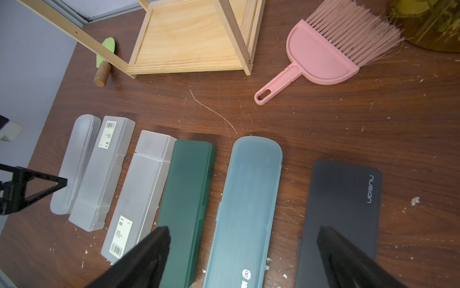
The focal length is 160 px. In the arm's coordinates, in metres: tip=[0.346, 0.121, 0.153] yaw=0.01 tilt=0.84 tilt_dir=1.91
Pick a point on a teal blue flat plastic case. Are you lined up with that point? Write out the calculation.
Teal blue flat plastic case: pixel (249, 194)
Spot straight below the gripper: (269, 217)
Offset right in the picture ≈ -0.027 m
Offset up in the picture ≈ 0.027 m
Picture right, in the arm's axes = (cos(yaw), sin(yaw)) = (cos(0.01), sin(0.01)) = (1.000, 0.010)
Picture up, in the arm's axes = (-sin(yaw), cos(yaw)) = (-0.010, 1.000)
Move = offset right × picture right + offset up × picture up = -0.027 × (1.000, 0.010) + 0.027 × (-0.010, 1.000) = (-0.027, 0.027) m
Target = tip + move = (0.346, 0.121) + (-0.027, 0.027) = (0.319, 0.148) m
Length of the move = √((-0.027)² + 0.027²) = 0.038 m
Lined up (within 0.02 m)? 0.038 ≥ 0.02, so no
